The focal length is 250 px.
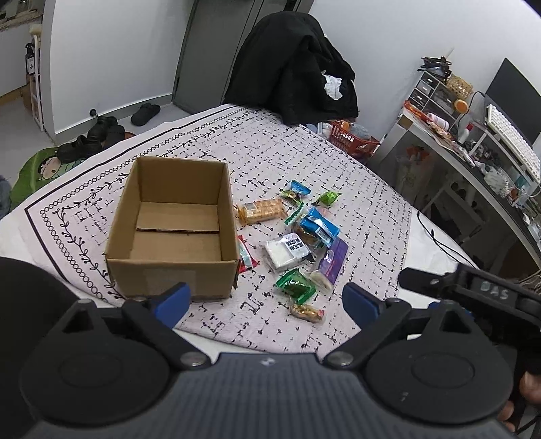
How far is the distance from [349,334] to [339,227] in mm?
229

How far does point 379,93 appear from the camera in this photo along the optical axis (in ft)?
3.068

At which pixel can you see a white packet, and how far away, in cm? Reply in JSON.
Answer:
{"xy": [286, 250], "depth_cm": 40.0}

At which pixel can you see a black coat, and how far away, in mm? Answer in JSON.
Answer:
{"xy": [293, 67], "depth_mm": 664}

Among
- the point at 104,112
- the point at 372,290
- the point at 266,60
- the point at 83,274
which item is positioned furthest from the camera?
the point at 104,112

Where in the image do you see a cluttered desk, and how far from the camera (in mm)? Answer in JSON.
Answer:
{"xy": [473, 148], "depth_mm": 664}

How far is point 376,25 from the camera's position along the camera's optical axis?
0.763 metres

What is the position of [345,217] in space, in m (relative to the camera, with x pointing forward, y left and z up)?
(0.540, -0.173, 0.016)

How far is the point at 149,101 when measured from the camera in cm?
140.5

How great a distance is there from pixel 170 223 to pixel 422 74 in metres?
1.010

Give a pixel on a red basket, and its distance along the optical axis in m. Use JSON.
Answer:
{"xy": [352, 138], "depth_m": 0.740}

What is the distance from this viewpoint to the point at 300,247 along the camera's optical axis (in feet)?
1.333

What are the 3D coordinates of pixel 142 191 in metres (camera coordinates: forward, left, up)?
(0.395, 0.215, 0.058)

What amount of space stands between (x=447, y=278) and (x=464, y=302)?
0.072 ft

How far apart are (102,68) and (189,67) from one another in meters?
0.606

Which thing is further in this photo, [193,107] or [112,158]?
[193,107]

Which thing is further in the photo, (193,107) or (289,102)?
(193,107)

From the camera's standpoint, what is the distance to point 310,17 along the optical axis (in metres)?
0.718

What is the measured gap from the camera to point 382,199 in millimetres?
644

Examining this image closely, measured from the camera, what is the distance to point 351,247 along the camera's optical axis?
1.574ft

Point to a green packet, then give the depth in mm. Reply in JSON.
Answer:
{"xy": [295, 286], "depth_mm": 350}

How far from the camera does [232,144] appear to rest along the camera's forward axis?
1.979 feet

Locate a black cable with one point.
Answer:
(432,232)
